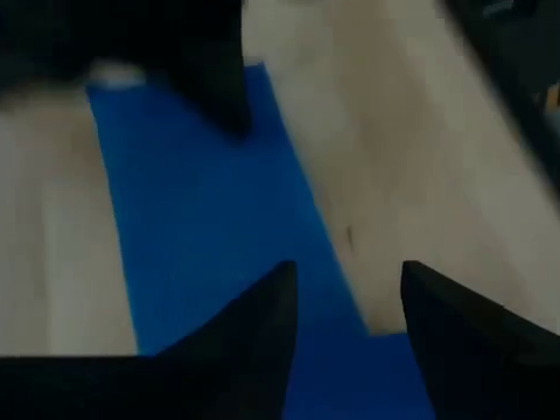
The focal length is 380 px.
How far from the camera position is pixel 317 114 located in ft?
0.691

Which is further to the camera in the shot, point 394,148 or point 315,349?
point 394,148

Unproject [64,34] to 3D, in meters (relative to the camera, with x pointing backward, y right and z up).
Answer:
(-0.089, -0.048, 0.039)

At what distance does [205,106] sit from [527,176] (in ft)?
0.539

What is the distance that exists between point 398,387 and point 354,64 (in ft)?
0.565

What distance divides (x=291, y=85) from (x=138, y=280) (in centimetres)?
13.5

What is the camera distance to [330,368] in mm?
162

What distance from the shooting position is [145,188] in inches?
8.41

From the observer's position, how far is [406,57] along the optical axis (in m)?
0.212

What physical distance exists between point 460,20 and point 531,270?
0.492ft

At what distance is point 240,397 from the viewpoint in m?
0.053

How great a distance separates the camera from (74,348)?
0.627ft

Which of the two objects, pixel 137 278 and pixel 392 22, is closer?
pixel 137 278

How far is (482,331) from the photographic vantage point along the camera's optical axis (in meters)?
0.062

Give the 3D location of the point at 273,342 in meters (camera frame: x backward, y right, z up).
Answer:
(-0.074, -0.001, -0.026)

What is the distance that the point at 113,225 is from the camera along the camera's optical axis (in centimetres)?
21.1

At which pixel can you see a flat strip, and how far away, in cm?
[191, 198], 20.6 cm

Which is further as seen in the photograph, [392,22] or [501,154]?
[392,22]
